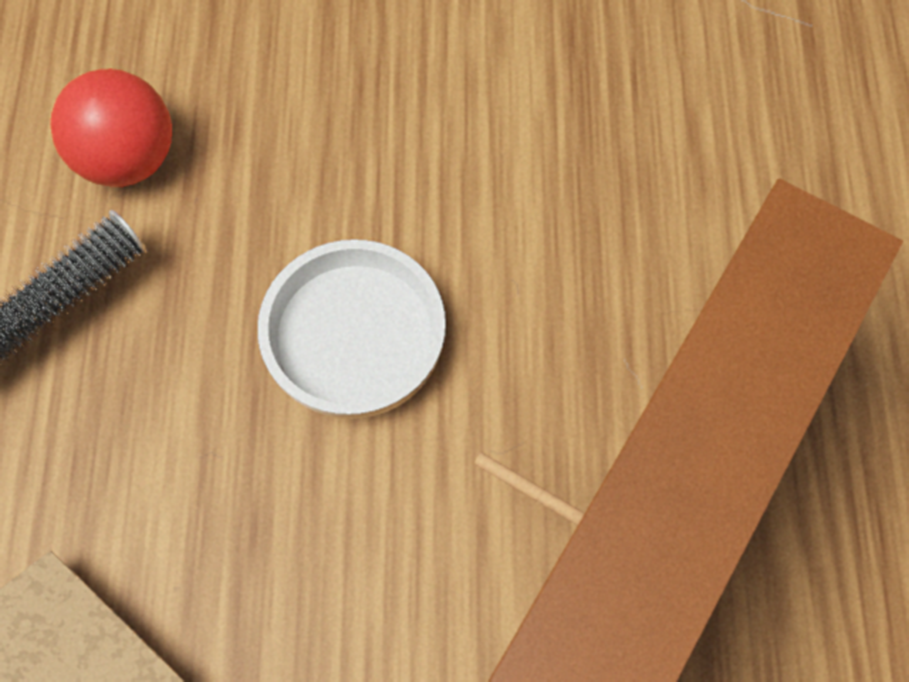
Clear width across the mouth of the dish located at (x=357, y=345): 58 mm
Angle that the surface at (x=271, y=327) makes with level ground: 78°
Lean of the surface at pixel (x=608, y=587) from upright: 90°
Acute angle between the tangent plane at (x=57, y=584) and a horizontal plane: 23°
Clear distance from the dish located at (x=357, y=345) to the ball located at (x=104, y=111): 64 mm
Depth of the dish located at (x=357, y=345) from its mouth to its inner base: 12 mm
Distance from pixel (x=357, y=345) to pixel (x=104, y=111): 120 mm
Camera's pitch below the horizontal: 69°
